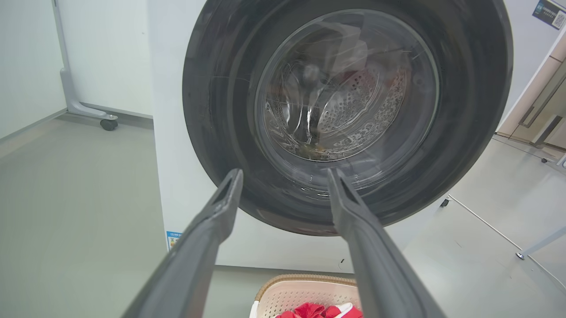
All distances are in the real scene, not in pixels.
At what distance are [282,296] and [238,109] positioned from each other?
41.8cm

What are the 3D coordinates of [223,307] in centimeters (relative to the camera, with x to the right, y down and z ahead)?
(-14.6, 34.0, 51.4)

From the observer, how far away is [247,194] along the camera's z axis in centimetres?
38.7

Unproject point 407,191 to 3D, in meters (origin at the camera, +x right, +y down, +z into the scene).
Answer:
(0.244, 0.046, 0.421)

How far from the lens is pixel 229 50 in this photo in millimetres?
270

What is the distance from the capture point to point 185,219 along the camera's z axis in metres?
0.46

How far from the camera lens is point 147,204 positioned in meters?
0.70

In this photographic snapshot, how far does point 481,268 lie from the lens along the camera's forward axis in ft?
2.67

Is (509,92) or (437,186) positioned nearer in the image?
(509,92)

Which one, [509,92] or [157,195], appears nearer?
[509,92]

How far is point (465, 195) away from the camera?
1244mm

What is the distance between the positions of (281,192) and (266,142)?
97mm

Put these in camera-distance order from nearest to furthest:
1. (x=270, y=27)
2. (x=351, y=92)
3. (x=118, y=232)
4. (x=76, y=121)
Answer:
(x=270, y=27) → (x=351, y=92) → (x=118, y=232) → (x=76, y=121)

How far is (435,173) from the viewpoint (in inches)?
15.66

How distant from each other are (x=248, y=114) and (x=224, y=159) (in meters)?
0.08

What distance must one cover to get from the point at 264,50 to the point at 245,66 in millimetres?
33

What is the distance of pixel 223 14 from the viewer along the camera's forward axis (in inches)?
9.63

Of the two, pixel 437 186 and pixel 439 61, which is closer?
pixel 439 61

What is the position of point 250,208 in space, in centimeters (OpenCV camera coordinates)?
(-6.1, 7.5, 39.9)

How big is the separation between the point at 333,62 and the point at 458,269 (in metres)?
0.92

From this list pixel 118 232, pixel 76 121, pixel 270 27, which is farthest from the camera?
pixel 76 121

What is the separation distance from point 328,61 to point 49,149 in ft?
3.43

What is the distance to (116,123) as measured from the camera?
103.2cm
